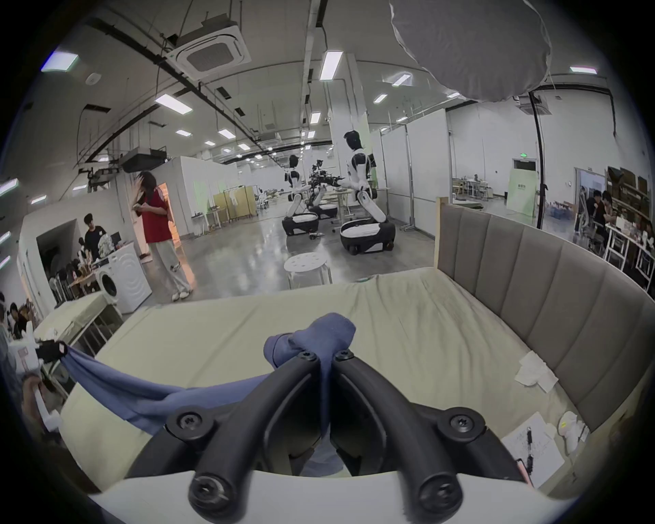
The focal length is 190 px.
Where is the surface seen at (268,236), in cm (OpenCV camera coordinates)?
(-125.9, -54.6, 401.0)

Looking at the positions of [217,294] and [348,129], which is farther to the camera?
[348,129]

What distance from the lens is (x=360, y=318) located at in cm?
70.3

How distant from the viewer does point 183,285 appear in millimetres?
1936

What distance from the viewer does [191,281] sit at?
2406 millimetres

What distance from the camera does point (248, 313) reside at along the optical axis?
2.664ft

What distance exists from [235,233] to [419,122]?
5002 millimetres

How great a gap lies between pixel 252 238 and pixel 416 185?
3.491 metres

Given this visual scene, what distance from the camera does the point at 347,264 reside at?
2.246 meters

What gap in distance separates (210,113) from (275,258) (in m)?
6.461

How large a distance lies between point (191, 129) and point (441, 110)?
8286 mm

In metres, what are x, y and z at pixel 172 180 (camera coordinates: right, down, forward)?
(-5.422, -2.843, 4.937)

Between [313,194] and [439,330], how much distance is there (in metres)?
4.696

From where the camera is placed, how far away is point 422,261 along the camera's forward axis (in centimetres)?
203.2

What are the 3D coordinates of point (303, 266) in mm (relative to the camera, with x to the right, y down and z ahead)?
(-162, 30, 1266)

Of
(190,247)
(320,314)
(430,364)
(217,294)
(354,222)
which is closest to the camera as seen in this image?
(430,364)

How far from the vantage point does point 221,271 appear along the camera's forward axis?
261.7 cm

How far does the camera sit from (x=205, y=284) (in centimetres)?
228.1

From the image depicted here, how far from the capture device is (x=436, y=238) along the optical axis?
0.932m

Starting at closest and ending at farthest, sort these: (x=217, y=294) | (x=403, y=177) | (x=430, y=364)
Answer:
1. (x=430, y=364)
2. (x=217, y=294)
3. (x=403, y=177)

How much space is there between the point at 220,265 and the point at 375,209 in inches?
99.80

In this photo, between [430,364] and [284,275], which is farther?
[284,275]
